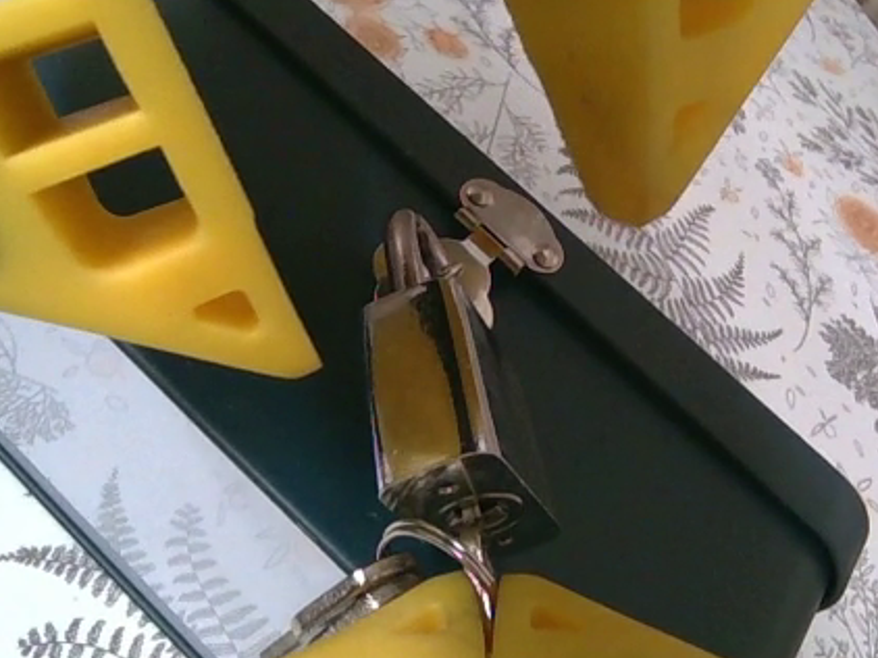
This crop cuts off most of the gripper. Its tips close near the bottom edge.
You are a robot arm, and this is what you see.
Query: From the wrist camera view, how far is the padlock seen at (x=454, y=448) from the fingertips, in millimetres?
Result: Roughly 22 mm.
